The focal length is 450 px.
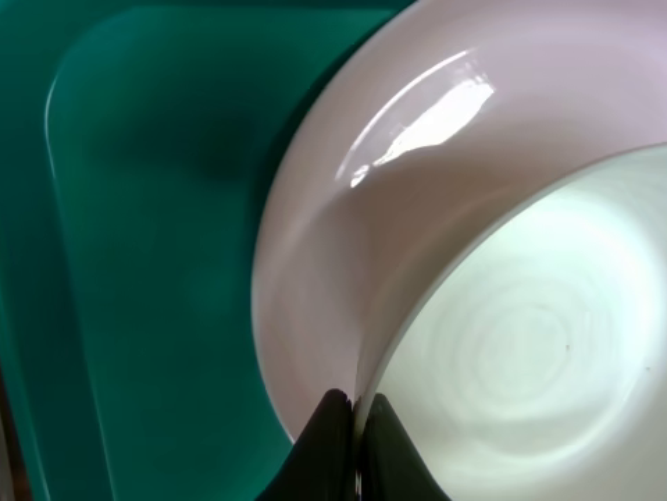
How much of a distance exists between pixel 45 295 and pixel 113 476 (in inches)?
2.75

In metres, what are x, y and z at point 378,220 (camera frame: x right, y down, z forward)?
(0.013, -0.008, 0.127)

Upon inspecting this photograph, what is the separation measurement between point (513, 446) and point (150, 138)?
141mm

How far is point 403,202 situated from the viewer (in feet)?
0.413

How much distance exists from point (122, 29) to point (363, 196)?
78mm

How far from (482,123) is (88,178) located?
0.113 m

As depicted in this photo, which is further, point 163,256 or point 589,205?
point 163,256

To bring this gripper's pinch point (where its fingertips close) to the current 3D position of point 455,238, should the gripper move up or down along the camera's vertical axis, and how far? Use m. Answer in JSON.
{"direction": "up", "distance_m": 0.037}

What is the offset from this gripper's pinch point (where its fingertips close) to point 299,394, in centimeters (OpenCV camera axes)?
(-1.4, 0.9, 4.2)

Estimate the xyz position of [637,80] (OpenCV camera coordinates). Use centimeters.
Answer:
(8.4, -4.7, 12.0)

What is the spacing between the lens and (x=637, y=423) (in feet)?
0.427

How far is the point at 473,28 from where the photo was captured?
0.112 meters

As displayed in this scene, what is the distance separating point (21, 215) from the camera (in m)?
0.127

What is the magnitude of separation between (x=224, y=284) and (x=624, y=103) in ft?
0.421

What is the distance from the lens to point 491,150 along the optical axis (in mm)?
125

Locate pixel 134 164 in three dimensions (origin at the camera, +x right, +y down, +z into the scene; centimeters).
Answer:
(-5.7, -2.4, 13.1)

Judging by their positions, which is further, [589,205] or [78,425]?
[78,425]

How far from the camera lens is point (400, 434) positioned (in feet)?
0.237

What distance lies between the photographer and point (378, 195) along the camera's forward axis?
125 mm

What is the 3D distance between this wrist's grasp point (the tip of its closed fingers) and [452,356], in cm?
4.3

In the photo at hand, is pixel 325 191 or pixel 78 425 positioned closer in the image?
pixel 325 191

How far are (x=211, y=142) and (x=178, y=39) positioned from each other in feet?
0.092

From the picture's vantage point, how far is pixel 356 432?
8.0 centimetres

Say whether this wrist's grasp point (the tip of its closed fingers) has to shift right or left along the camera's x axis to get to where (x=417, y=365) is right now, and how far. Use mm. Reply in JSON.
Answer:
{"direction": "right", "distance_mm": 20}

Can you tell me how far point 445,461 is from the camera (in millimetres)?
133
